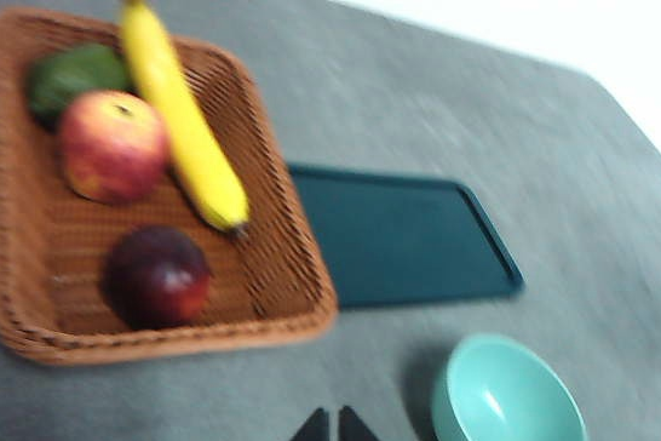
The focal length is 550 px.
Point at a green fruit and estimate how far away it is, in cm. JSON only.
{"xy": [73, 75], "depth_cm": 38.1}
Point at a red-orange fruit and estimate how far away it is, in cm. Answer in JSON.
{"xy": [111, 145], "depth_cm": 35.0}
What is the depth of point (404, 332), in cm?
46.9
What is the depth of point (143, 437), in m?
0.33
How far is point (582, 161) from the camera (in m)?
0.84
